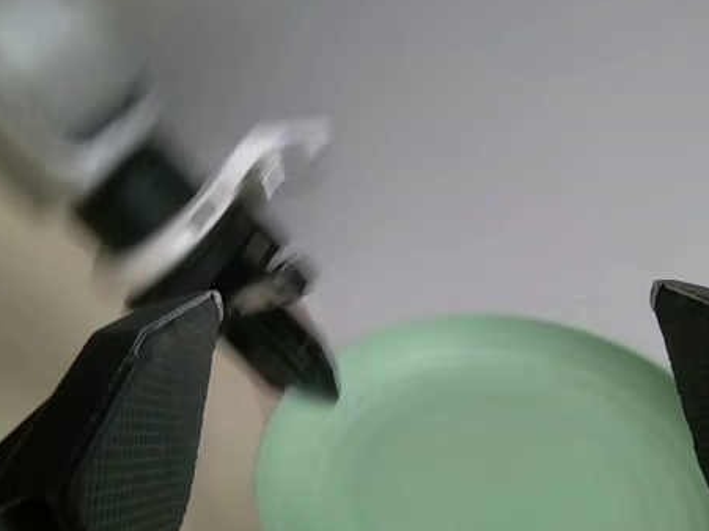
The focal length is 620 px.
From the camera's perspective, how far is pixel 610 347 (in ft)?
0.972

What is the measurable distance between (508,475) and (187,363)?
208mm

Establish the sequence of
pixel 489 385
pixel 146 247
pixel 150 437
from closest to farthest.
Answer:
pixel 150 437, pixel 146 247, pixel 489 385

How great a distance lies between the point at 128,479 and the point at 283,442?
21.1 centimetres

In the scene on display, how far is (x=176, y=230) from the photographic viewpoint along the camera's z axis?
0.227m

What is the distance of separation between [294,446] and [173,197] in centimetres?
12.0

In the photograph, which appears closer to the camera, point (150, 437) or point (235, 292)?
point (150, 437)

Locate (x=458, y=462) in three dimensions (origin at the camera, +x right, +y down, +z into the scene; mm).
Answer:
(46, 87, 270)

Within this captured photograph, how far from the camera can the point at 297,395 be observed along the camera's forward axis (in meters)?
0.284

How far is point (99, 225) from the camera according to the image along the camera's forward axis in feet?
0.750

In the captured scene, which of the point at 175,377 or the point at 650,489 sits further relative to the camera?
the point at 650,489

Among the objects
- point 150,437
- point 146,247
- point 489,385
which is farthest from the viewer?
point 489,385

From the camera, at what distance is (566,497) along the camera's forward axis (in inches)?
9.73

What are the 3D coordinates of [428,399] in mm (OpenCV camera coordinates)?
(36, 65, 297)

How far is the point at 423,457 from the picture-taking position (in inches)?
10.81

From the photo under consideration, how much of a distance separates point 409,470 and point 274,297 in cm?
9.6

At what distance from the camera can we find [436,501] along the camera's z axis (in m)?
0.256

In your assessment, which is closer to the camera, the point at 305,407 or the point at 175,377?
the point at 175,377

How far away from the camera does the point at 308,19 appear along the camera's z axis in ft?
2.860

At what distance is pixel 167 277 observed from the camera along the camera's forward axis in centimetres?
23.1

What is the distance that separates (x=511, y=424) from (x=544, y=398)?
0.070 feet

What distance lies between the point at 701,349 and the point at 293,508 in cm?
20.3

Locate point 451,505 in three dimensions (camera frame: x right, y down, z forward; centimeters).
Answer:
(4.0, 9.9, 25.3)
